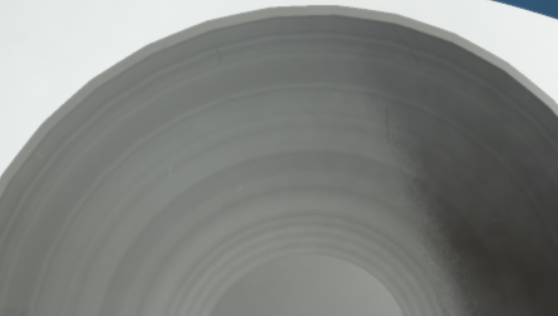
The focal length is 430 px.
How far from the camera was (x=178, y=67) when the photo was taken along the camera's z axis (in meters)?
0.099

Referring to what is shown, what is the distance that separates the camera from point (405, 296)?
131 millimetres

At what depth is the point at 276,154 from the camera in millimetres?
128

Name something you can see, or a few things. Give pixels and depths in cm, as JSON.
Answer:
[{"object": "bowl", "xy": [300, 255], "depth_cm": 13.5}]

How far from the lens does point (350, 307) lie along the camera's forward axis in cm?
13.0

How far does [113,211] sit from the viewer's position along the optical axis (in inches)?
4.40

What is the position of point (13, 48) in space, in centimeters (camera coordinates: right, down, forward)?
(-11.8, -5.2, 16.2)

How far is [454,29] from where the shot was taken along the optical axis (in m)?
0.169

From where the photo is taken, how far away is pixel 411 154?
12.4 centimetres

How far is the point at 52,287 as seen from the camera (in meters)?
0.100

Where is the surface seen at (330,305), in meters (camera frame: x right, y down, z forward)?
(0.017, 0.046, 0.130)
